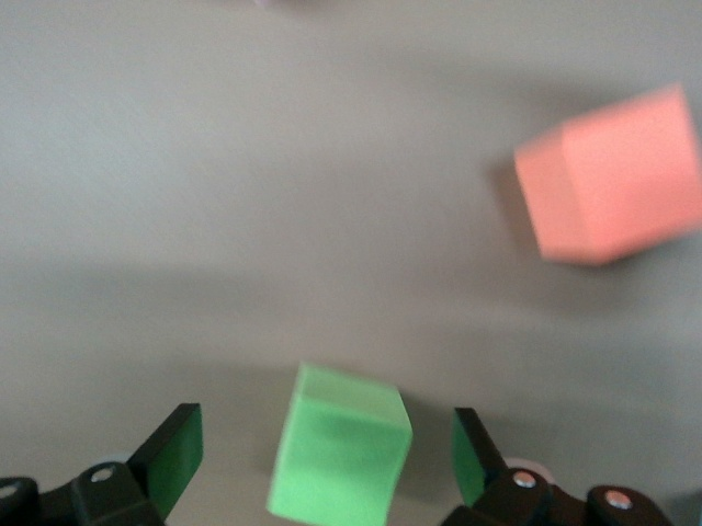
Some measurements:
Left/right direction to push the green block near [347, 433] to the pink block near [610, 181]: right.
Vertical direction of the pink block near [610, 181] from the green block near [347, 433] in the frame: up
